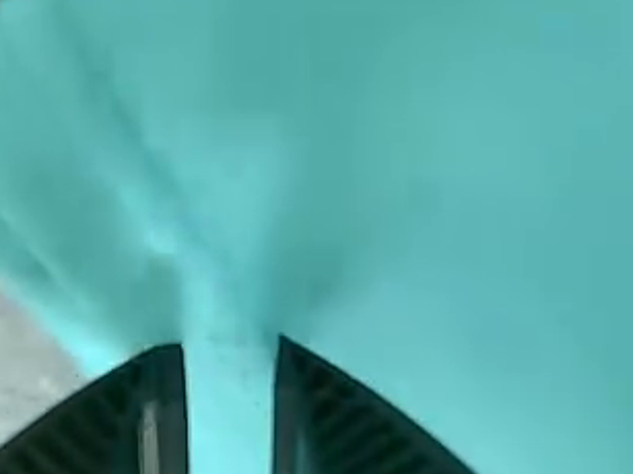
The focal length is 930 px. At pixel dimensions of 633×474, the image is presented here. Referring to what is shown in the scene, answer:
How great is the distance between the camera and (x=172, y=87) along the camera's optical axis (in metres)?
0.117

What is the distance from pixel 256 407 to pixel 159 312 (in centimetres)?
2.1

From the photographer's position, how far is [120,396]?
116 mm

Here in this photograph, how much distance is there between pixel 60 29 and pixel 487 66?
0.178 feet

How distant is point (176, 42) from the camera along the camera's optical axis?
11.4 cm

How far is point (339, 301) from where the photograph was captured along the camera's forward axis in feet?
0.432

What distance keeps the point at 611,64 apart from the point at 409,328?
0.147ft

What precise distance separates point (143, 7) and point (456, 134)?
45 millimetres

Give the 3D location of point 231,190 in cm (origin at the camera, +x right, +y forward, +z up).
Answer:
(-1.1, 12.5, 0.6)

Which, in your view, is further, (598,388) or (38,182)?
(598,388)

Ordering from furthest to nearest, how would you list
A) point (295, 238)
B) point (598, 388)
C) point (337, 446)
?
1. point (598, 388)
2. point (295, 238)
3. point (337, 446)

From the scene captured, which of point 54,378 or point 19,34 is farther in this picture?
point 54,378

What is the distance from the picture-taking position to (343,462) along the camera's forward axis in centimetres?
10.5

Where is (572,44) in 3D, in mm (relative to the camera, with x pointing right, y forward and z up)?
(33, 122, 25)

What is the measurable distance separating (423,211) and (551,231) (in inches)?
0.76

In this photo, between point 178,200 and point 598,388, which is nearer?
point 178,200

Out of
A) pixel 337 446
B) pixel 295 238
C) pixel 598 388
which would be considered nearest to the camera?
pixel 337 446

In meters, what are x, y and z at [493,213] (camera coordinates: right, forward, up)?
(0.025, 0.133, 0.003)

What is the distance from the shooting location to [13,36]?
0.361 feet

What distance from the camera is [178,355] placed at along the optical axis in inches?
4.99

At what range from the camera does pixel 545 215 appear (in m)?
0.134

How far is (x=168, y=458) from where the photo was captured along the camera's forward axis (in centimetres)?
11.9

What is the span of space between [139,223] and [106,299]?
0.043ft
